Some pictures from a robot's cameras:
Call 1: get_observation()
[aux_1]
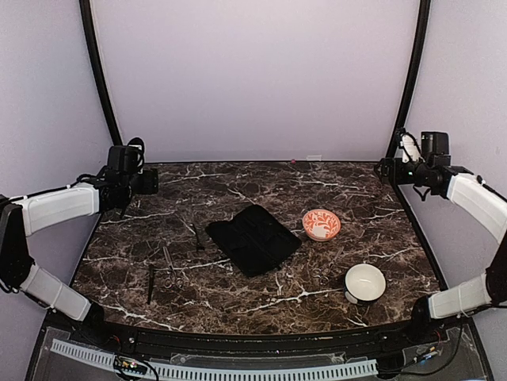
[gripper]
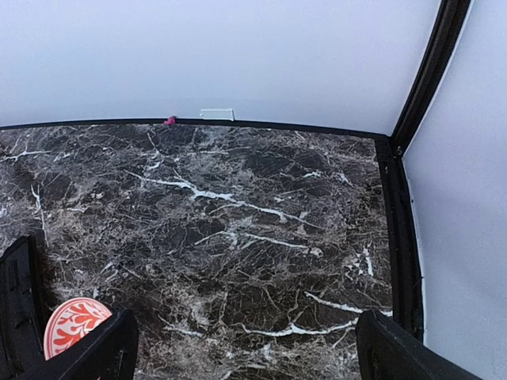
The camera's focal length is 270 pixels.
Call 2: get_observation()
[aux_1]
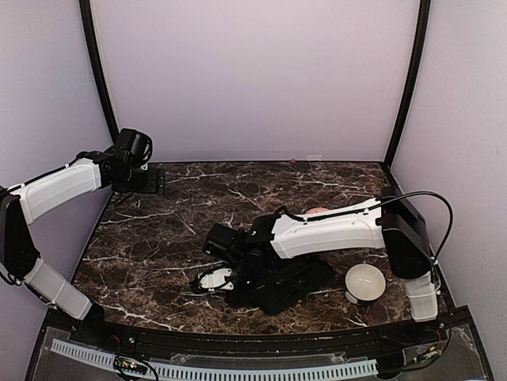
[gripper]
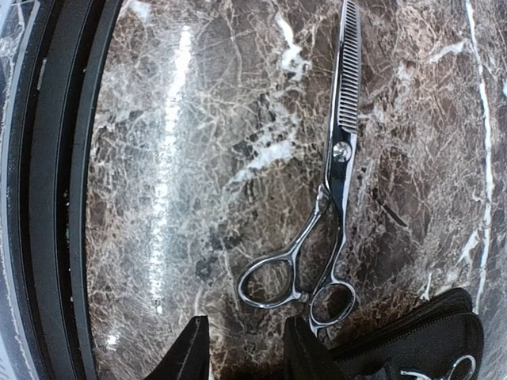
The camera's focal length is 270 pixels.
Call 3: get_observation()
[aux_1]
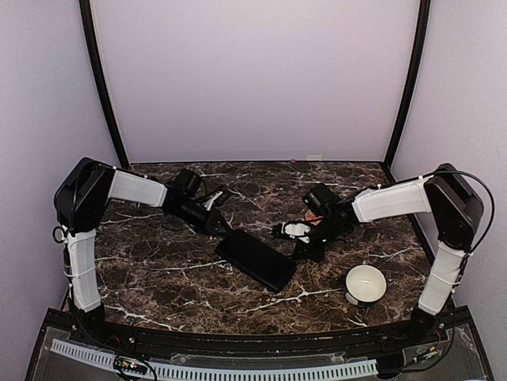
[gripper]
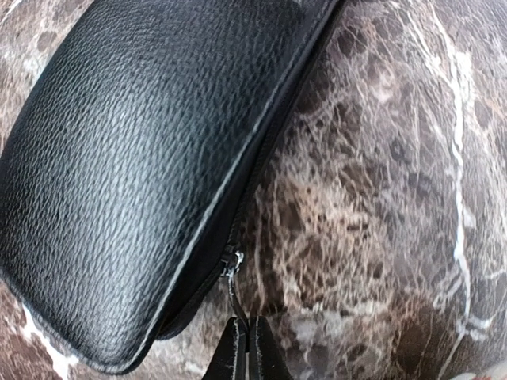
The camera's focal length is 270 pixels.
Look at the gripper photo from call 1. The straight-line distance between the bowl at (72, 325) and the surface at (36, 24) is 51.7 cm.
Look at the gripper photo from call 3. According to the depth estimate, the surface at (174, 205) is 7.2 cm from the camera.
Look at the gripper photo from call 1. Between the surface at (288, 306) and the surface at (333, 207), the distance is 15.2 cm.
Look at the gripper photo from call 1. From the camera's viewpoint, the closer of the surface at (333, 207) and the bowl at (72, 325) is the bowl at (72, 325).
